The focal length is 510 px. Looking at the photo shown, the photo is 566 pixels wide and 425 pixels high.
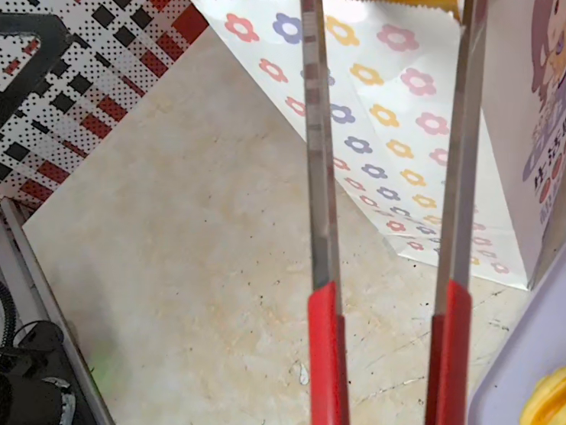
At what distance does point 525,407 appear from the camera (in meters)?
0.291

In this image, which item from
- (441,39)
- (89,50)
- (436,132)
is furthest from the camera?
(89,50)

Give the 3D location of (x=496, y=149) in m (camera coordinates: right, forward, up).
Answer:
(0.089, 0.199, 0.024)

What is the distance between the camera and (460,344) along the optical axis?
8.2 cm

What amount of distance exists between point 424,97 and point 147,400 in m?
0.401

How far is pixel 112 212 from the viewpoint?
2.054 ft

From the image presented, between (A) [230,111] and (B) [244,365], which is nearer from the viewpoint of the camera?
(B) [244,365]

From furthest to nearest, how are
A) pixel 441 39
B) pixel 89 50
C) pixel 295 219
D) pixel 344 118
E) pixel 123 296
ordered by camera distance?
pixel 89 50
pixel 123 296
pixel 295 219
pixel 344 118
pixel 441 39

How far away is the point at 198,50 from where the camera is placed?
0.673 m

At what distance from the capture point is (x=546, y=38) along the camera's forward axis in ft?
0.610

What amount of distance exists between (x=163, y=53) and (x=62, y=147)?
0.581ft

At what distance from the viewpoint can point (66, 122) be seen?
735 mm

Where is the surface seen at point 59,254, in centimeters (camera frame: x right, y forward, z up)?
(-24.3, 64.5, -4.4)

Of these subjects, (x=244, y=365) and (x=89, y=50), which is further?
(x=89, y=50)

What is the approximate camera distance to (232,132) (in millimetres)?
580

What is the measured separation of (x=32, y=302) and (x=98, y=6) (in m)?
0.334

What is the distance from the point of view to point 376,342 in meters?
0.399

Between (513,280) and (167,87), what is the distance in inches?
19.05

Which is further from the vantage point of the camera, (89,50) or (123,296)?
(89,50)

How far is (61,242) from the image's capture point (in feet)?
2.140

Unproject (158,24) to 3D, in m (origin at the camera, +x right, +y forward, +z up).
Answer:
(-0.156, 0.728, 0.234)

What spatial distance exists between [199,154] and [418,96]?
1.391 feet

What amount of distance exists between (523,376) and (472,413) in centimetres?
4.2
